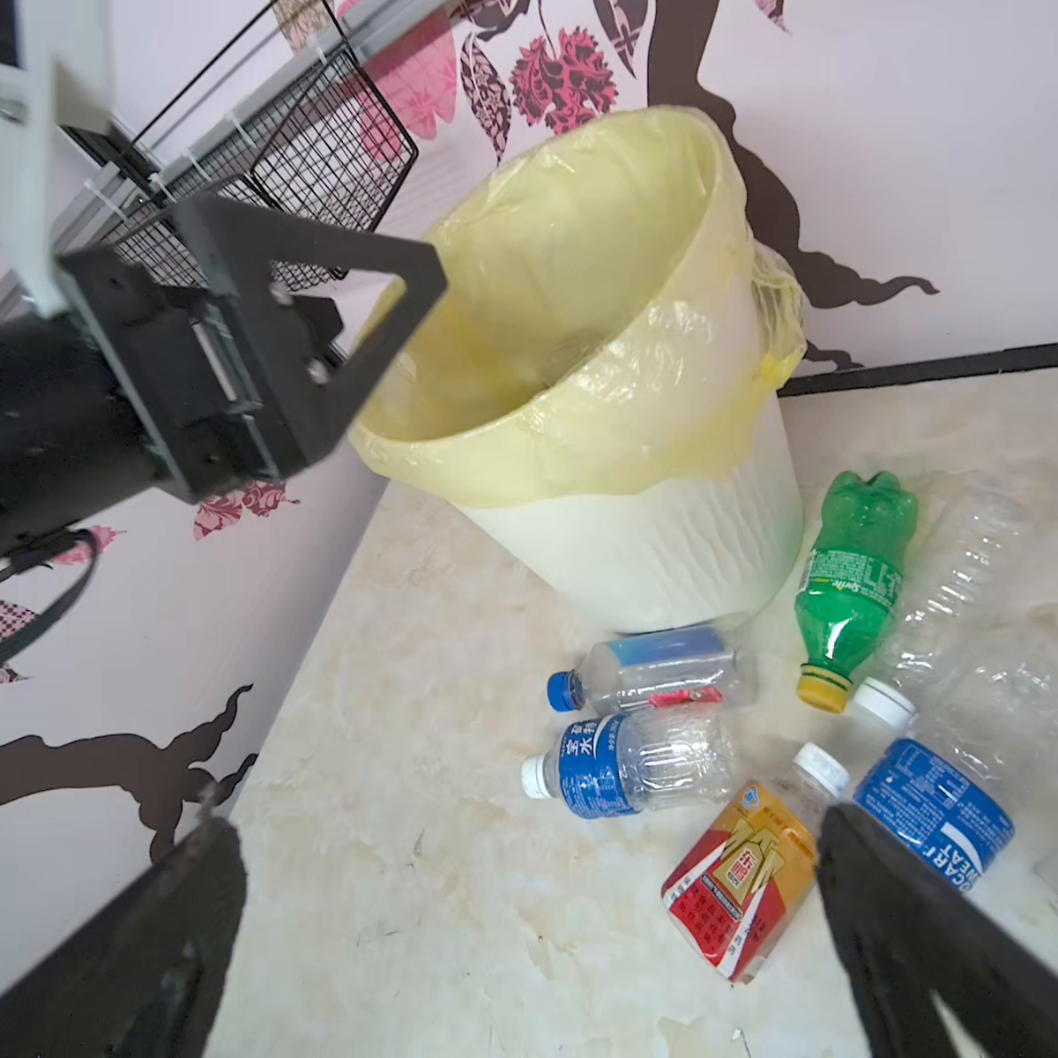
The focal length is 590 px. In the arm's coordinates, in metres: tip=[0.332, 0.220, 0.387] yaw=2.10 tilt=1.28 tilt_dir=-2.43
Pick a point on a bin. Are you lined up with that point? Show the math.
Bin: at (669, 549)
Where the gripper would land, going straight down: (872, 1025)
Offset right in the picture ~ -0.018 m
Offset up in the picture ~ 0.215 m
Picture right, in the arm's axes = (cos(yaw), sin(yaw)) = (cos(2.10), sin(2.10)) = (-0.505, 0.863)
Picture up, in the arm's axes = (-sin(yaw), cos(yaw)) = (-0.863, -0.505)
Move = offset right * picture right + offset up * picture up = -0.018 * (-0.505, 0.863) + 0.215 * (-0.863, -0.505) = (-0.176, -0.124) m
Target = tip + move = (0.332, 0.220) + (-0.176, -0.124) = (0.156, 0.096) m
Distance to move = sqrt((-0.176)**2 + (-0.124)**2) = 0.215 m
Lined up (within 0.02 m)? 0.215 >= 0.02, so no
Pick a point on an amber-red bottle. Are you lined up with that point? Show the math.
Amber-red bottle: at (737, 880)
Where the gripper would land, going straight down: (872, 1025)
Offset right in the picture ~ -0.042 m
Offset up in the picture ~ 0.059 m
Picture right, in the arm's axes = (cos(yaw), sin(yaw)) = (cos(2.10), sin(2.10)) = (-0.505, 0.863)
Picture up, in the arm's axes = (-sin(yaw), cos(yaw)) = (-0.863, -0.505)
Move = offset right * picture right + offset up * picture up = -0.042 * (-0.505, 0.863) + 0.059 * (-0.863, -0.505) = (-0.030, -0.066) m
Target = tip + move = (0.332, 0.220) + (-0.030, -0.066) = (0.302, 0.154) m
Distance to move = sqrt((-0.030)**2 + (-0.066)**2) = 0.072 m
Lined up (within 0.02 m)? 0.072 >= 0.02, so no
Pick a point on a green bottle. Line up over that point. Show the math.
Green bottle: at (852, 567)
Where the gripper would land, going straight down: (872, 1025)
Offset right in the picture ~ 0.081 m (measured in the arm's xy plane; from this camera angle, the point appears left of the landing spot)
Offset up in the picture ~ 0.217 m
Picture right, in the arm's axes = (cos(yaw), sin(yaw)) = (cos(2.10), sin(2.10)) = (-0.505, 0.863)
Picture up, in the arm's axes = (-sin(yaw), cos(yaw)) = (-0.863, -0.505)
Move = offset right * picture right + offset up * picture up = 0.081 * (-0.505, 0.863) + 0.217 * (-0.863, -0.505) = (-0.228, -0.040) m
Target = tip + move = (0.332, 0.220) + (-0.228, -0.040) = (0.104, 0.180) m
Distance to move = sqrt((-0.228)**2 + (-0.040)**2) = 0.231 m
Lined up already (within 0.02 m)? 0.231 >= 0.02, so no
